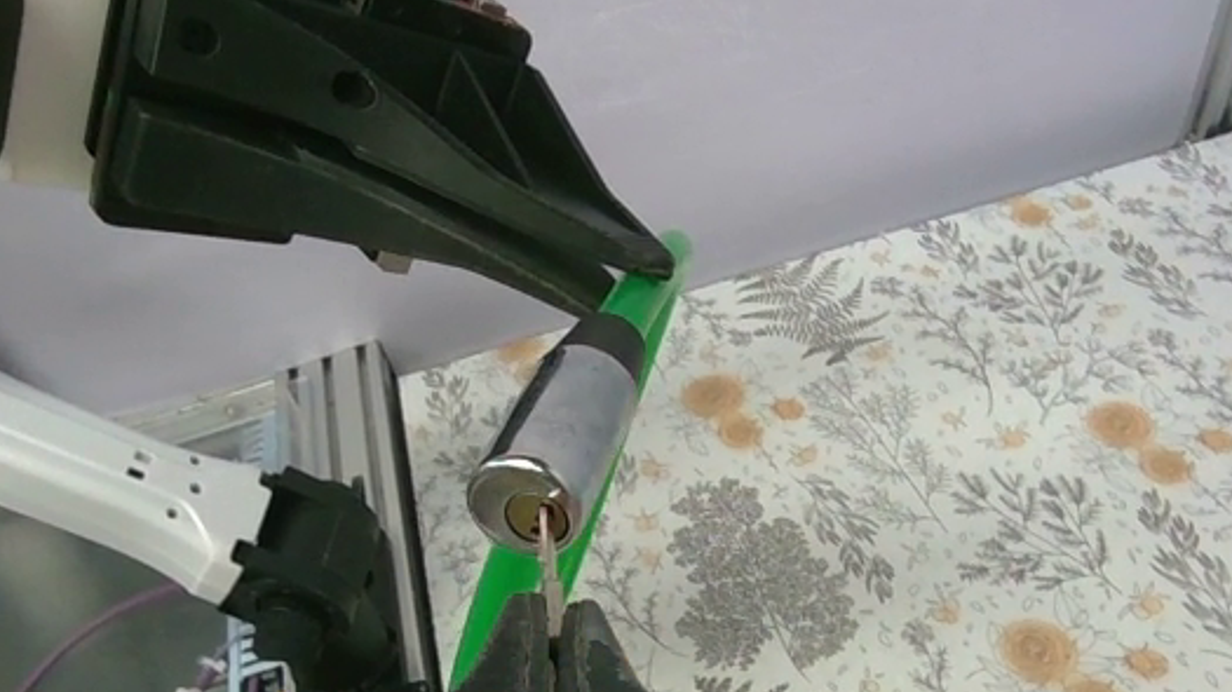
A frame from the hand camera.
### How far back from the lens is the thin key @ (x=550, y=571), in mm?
159 millimeters

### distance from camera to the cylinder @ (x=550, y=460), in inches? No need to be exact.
7 inches

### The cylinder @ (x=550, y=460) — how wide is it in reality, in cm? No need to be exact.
2 centimeters

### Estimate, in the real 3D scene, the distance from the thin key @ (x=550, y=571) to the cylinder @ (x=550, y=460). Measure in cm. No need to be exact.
2 centimeters

